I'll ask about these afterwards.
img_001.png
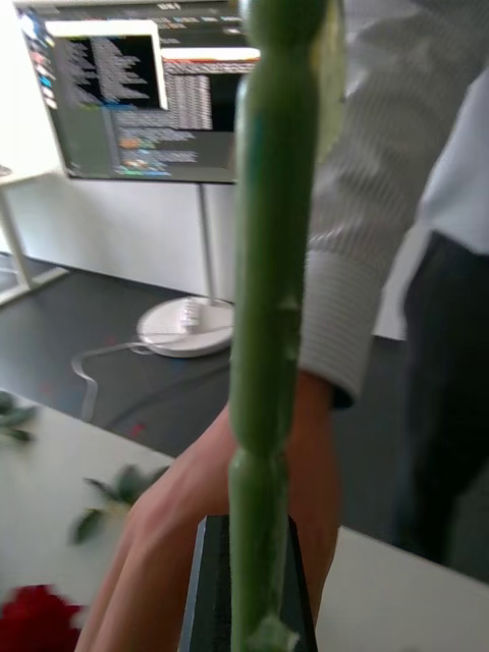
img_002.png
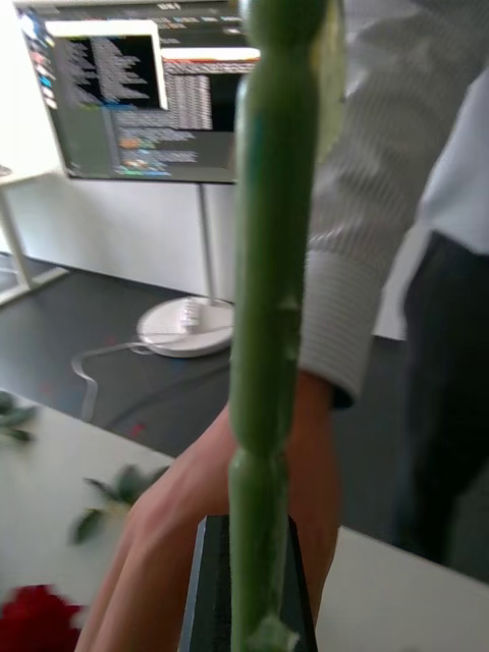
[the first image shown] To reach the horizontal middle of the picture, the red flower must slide right.
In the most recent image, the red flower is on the left.
